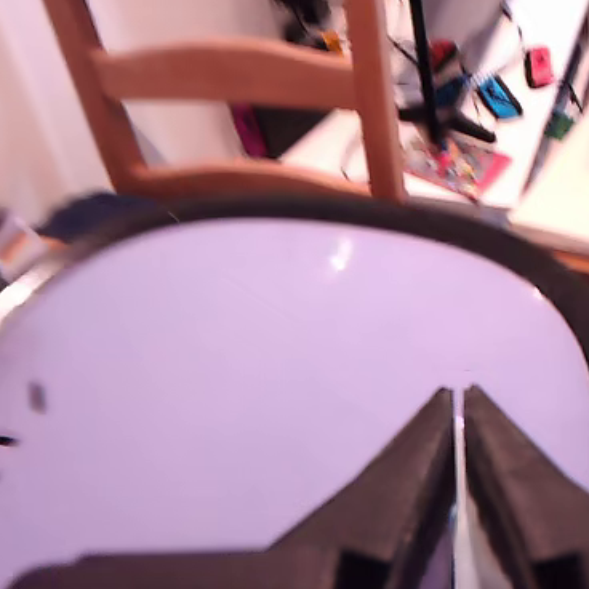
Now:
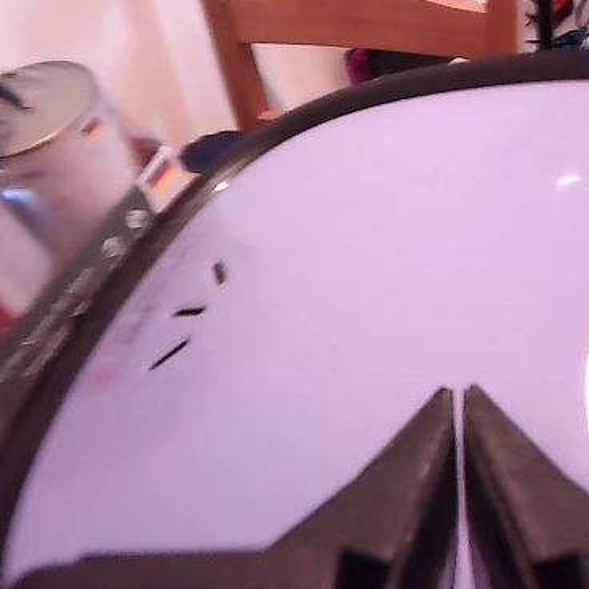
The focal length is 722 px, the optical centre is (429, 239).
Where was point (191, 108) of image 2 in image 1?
[62, 167]
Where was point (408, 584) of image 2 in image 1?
on the gripper
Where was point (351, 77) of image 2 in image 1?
[238, 128]
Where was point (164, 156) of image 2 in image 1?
[15, 225]
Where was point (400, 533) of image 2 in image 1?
on the gripper
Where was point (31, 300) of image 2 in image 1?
out of view
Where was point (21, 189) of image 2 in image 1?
out of view
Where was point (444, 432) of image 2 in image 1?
on the gripper
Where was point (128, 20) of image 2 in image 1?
out of view
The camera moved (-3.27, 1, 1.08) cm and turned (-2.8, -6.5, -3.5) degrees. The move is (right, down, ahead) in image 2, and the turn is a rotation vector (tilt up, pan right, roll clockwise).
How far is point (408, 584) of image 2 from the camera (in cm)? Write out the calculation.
In image 1: it moves with the camera, so can't triangulate
Depth by eye ≈ 8.2 cm
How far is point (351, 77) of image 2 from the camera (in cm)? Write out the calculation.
In image 1: (238, 128)
Lens distortion: small
Corrected for the turn = (238, 128) rotated by (2.8, 6.5, 3.5) degrees = (330, 86)
Parallax in x = 330 − 351 = -21 px
Pixels from centre = 330 − 429 = -99 px
Depth = (focal length × move right − pixels from centre × move ahead) ÷ parallax = (722 × (-3.27) − (-99) × 1.08) ÷ (-21) = (-2360.94 − (-106.92)) ÷ (-21) = -2254.02 ÷ (-21) = 107.3 cm
